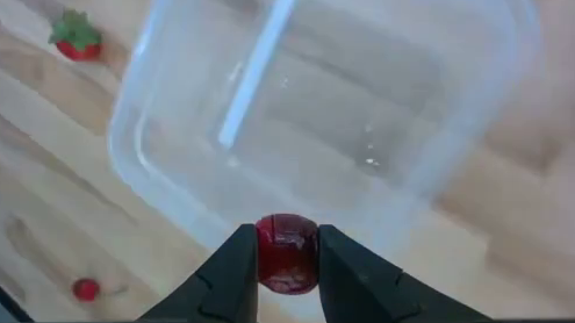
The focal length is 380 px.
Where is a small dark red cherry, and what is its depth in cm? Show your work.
Position in the image: (287, 253)
Opposite edges: (286, 214), (286, 294)
Size in pixels = 294 − 214 = 80 px
Actual size ≈ 2.2 cm
Depth = focal length × actual size ÷ size in pixels = 380 × 2.2 ÷ 80 = 10.5 cm
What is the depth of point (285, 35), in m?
0.24
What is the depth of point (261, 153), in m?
0.26
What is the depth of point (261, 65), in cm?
24.9
